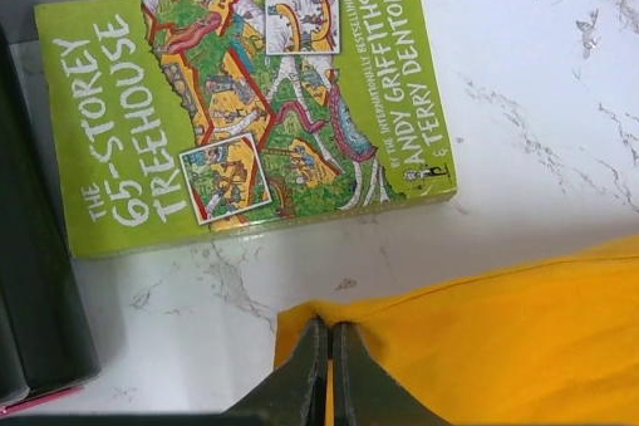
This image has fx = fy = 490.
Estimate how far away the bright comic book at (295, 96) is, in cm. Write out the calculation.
Physical span ≈ 19.6 cm
Endpoints: (54, 132), (434, 77)
Span in the image = √((434 − 54)² + (132 − 77)²) = 384 px
Distance from the camera = focal length × physical span / span in the image = 490 × 19.6 / 384 = 25.0 cm
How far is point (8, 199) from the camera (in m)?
0.210
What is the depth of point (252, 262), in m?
0.268
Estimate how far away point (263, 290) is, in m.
0.267
